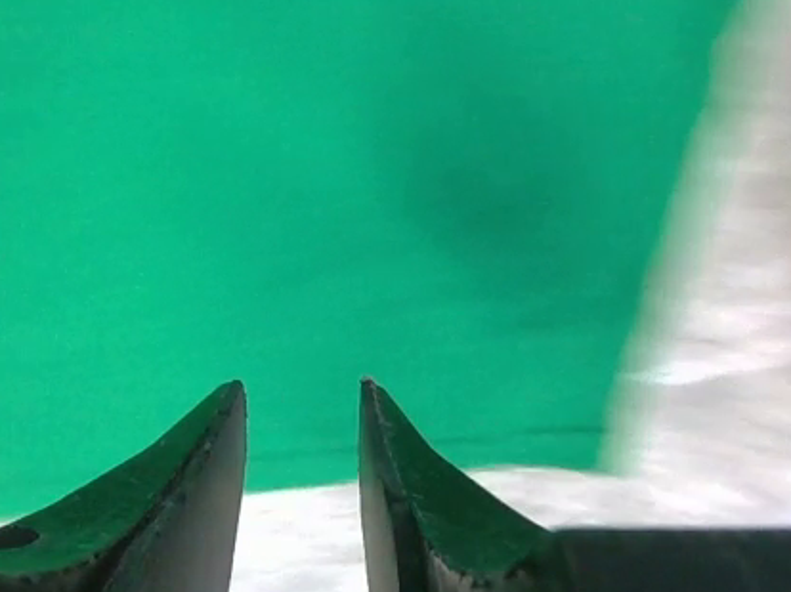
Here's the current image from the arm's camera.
From the hand's current position, the green cloth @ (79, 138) is to the left.
The along-axis distance from the fingertips to the green cloth works out to 9.1 cm.
